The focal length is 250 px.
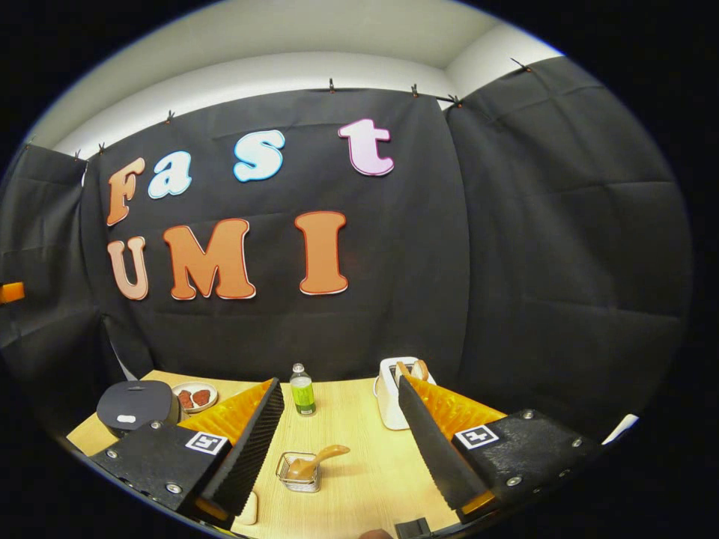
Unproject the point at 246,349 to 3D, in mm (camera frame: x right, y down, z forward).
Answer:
(-422, 349, 789)

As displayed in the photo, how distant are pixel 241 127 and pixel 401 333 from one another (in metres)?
1.107

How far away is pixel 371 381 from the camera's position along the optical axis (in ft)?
2.540

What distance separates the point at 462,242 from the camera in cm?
86.1

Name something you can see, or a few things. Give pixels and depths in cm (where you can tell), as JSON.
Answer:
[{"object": "green label", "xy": [302, 391], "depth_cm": 56.5}, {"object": "small wire-mesh basket", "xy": [299, 473]}]

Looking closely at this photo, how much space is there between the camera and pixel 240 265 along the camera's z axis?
2.460 feet

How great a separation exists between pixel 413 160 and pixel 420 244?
36.7cm

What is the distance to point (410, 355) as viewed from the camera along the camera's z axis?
0.881 m

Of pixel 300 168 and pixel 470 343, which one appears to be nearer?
pixel 300 168

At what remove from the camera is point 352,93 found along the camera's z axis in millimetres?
753

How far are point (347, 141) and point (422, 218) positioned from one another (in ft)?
1.404

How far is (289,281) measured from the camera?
79.2cm

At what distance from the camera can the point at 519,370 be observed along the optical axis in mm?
605

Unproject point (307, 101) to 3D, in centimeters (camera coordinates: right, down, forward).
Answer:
(-18.7, -78.2, 73.0)

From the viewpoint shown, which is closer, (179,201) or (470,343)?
(179,201)

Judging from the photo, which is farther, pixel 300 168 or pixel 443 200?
pixel 443 200

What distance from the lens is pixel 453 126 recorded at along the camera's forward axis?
838 mm

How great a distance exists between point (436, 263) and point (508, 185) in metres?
0.428
